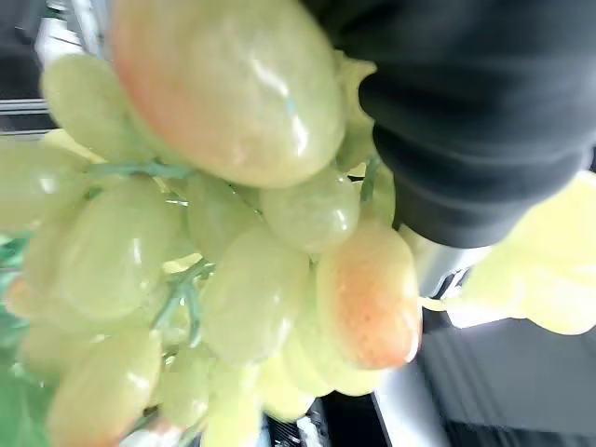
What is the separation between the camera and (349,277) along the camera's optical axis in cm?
7.5

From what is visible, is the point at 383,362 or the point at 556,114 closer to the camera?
the point at 556,114

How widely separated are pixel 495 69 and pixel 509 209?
3.0 centimetres

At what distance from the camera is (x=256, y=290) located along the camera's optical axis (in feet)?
0.259

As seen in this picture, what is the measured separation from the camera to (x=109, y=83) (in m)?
0.072

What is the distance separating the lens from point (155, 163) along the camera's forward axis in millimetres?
79

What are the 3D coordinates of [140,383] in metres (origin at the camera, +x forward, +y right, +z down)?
(0.084, -0.047, 0.041)

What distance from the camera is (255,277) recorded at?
0.259 ft

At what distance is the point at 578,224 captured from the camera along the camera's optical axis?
3.69 inches

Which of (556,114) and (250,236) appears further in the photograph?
(250,236)

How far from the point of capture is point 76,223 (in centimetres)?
7.5

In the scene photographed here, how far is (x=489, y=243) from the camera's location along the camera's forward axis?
7.0 cm

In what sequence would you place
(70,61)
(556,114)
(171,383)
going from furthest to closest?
(171,383) → (70,61) → (556,114)

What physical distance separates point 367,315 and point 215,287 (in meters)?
0.042

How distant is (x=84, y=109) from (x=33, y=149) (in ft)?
0.058

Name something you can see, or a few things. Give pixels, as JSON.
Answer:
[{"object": "grapes", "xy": [233, 278]}]

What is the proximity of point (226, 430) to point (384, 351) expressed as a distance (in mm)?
69

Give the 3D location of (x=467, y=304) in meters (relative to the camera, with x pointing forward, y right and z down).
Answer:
(0.115, 0.064, 0.025)
